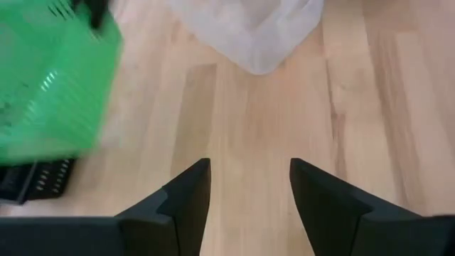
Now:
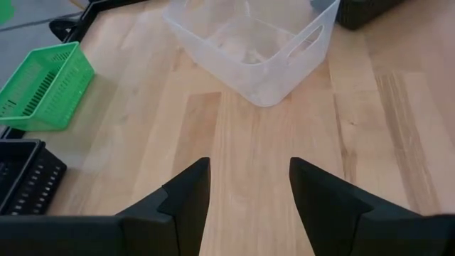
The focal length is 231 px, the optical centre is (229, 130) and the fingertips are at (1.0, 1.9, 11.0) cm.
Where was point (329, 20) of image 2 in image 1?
out of view
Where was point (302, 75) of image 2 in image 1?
[296, 40]
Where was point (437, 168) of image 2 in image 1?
[420, 127]
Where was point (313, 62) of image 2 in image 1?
[307, 28]
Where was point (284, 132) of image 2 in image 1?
[277, 99]
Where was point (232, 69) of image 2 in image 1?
[226, 39]
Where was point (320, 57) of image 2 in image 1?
[315, 23]
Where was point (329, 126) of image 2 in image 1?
[321, 91]
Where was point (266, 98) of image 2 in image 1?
[261, 66]
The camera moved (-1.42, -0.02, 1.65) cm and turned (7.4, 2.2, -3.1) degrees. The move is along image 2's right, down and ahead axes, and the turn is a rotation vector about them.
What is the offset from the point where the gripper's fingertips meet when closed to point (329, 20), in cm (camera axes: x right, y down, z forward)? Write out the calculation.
In image 1: out of view, so can't triangulate
Depth ≈ 24.3 cm
Right of the camera ≈ 10.6 cm
Down from the camera ≈ -11.7 cm
From the fingertips = (right, down, depth) - fingertips = (10.6, -11.7, 24.3) - (1.0, 1.9, 11.0) = (9.6, -13.6, 13.3) cm
If I closed now, would that point be between the fingertips? no
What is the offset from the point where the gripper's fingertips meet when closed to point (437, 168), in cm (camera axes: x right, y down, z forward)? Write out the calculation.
In image 1: (420, 127)
Lens distortion: small
With the camera's turn undone = (420, 127) rotated by (-7.4, -2.2, 3.1) degrees = (406, 167)
Parallax in x = 406 - 437 = -31 px
Pixels from centre = 406 - 229 = 177 px
Depth = (focal length × move right - pixels from centre × move ahead) / parallax = (231 × (-1.42) - 177 × 1.65) / (-31) = (-328.02 - 292.05) / (-31) = -620.07 / (-31) = 20.0 cm
Right of the camera ≈ 18.3 cm
Down from the camera ≈ 3.4 cm
From the fingertips = (right, down, depth) - fingertips = (18.3, 3.4, 20.0) - (1.0, 1.9, 11.0) = (17.3, 1.5, 9.0) cm
If I closed now, would that point be between the fingertips? no
